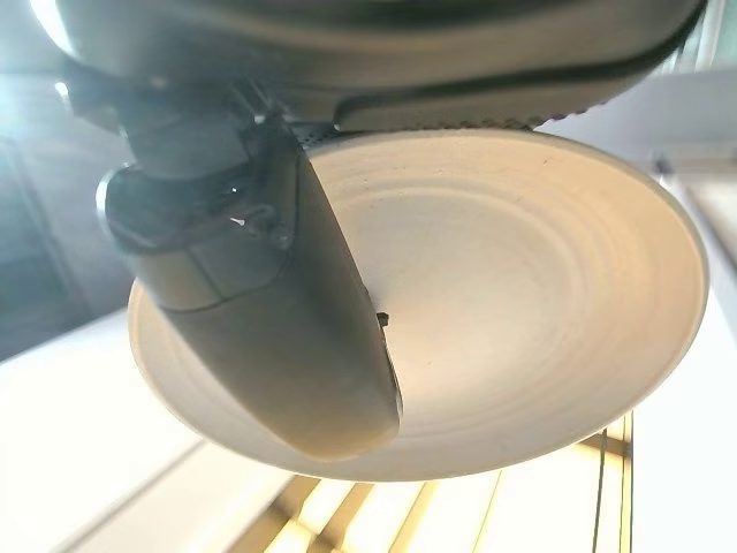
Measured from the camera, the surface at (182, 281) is 1.7 in away.
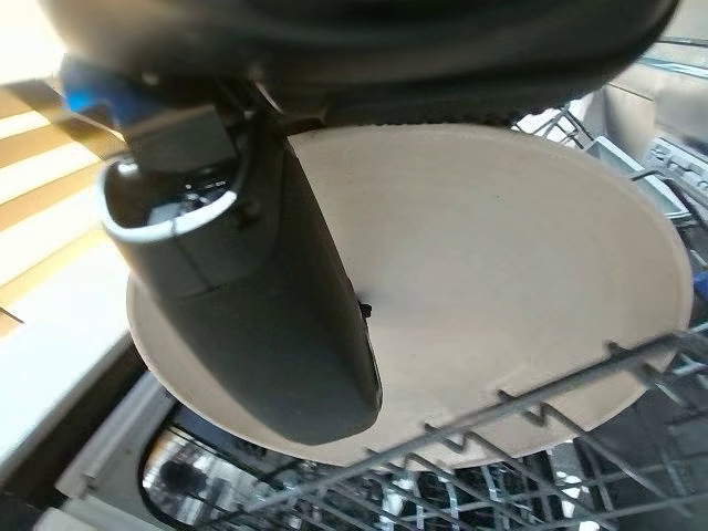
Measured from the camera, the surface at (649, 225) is 4.1 in away.
